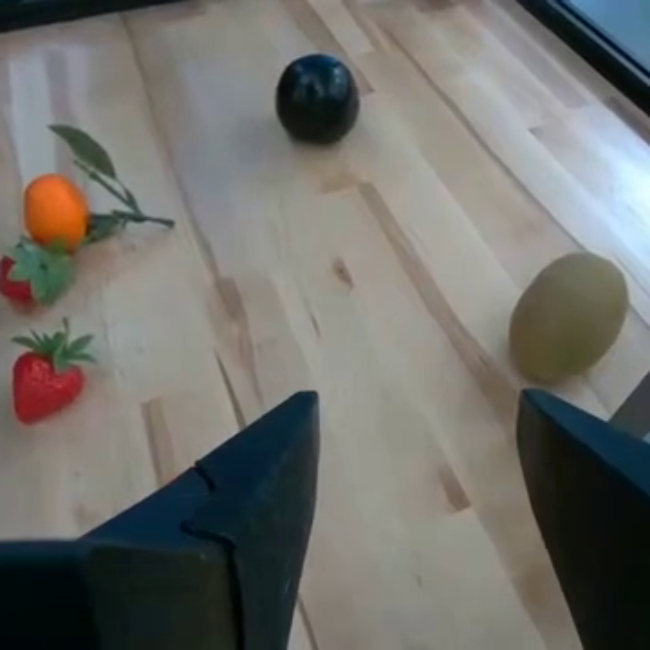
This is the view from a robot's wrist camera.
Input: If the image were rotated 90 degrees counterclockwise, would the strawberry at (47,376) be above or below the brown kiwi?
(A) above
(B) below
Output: (B) below
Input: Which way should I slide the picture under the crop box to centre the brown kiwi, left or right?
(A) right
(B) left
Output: (B) left
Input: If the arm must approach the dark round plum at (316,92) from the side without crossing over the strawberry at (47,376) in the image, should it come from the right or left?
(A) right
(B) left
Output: (A) right
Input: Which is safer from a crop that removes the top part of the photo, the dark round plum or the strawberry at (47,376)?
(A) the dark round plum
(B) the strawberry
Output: (B) the strawberry
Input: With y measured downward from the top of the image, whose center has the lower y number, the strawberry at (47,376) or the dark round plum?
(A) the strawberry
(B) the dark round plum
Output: (B) the dark round plum
